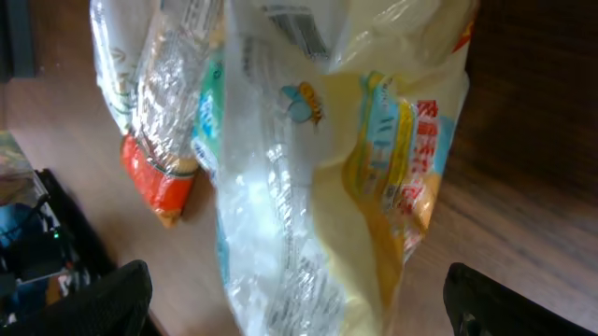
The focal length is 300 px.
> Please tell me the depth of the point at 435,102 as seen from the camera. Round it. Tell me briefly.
0.11 m or so.
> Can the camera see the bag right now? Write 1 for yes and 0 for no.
1
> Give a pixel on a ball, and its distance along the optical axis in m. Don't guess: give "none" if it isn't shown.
none
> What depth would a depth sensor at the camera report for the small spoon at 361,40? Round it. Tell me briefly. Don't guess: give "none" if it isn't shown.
none
